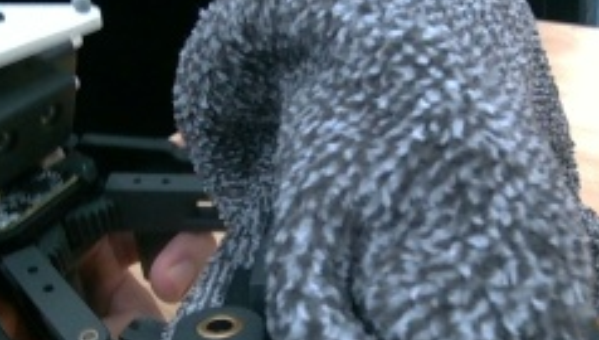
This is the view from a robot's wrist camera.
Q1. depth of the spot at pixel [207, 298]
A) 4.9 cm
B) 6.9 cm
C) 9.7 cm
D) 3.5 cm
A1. C) 9.7 cm

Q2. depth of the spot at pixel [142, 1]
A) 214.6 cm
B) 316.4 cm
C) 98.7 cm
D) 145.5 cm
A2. C) 98.7 cm

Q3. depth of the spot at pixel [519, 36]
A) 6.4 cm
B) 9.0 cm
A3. B) 9.0 cm

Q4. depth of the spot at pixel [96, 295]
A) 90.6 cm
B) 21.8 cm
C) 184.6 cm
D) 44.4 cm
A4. B) 21.8 cm

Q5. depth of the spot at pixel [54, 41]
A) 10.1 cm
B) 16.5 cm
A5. B) 16.5 cm

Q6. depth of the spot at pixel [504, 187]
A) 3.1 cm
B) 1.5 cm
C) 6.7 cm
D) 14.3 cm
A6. C) 6.7 cm

